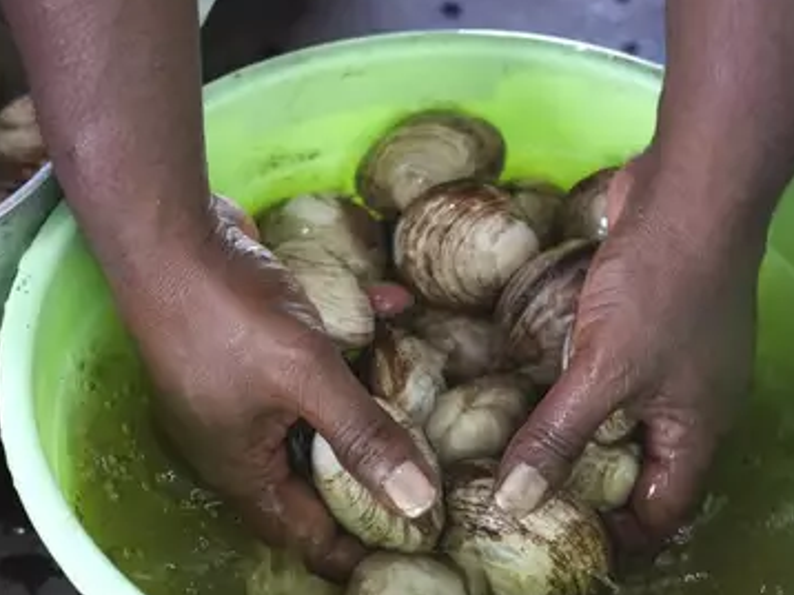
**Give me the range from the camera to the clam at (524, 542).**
3.6ft.

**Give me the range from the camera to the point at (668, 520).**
3.7ft.

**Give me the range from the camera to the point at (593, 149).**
4.1ft.

